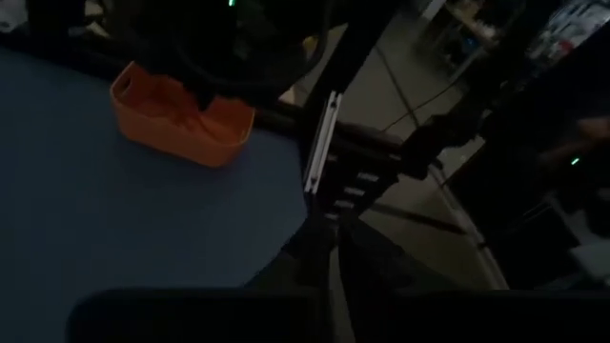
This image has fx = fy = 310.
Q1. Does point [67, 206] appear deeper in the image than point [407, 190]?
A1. Nope

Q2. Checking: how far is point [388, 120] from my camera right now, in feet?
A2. Roughly 8.8 ft

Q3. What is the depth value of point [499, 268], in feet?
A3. Roughly 6.6 ft

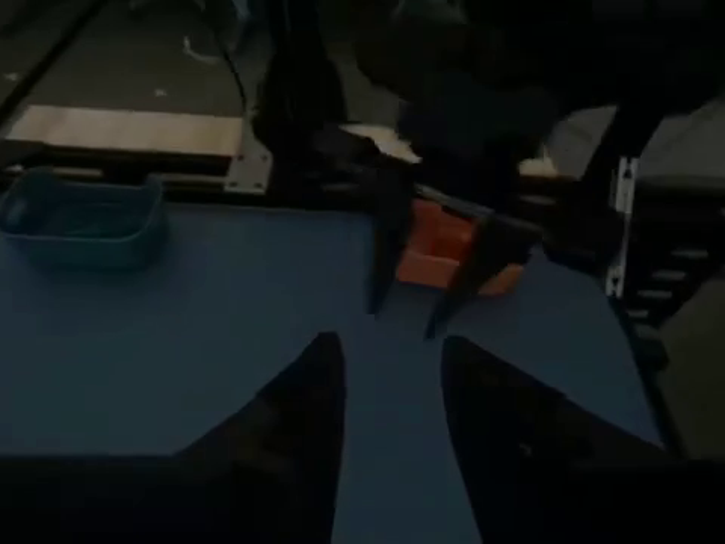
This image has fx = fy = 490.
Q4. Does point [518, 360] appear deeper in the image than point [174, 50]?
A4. Nope

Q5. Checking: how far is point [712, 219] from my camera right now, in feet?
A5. Roughly 2.0 ft

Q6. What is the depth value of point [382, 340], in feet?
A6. Roughly 1.6 ft

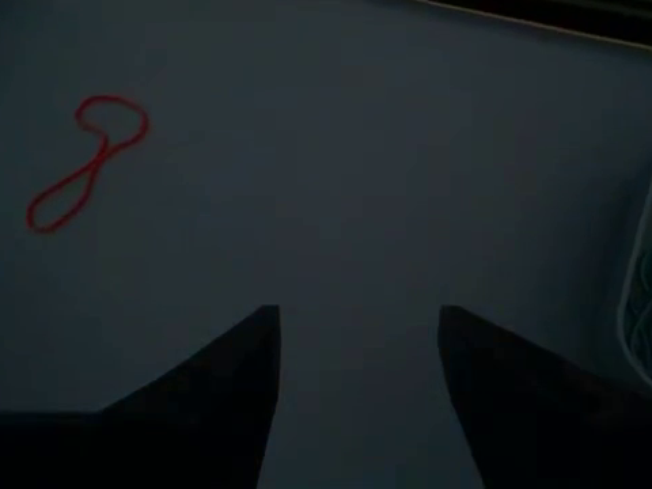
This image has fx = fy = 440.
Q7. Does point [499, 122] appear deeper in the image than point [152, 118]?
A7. Nope

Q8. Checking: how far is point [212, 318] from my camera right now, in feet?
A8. Roughly 0.9 ft

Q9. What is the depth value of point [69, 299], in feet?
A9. Roughly 1.0 ft

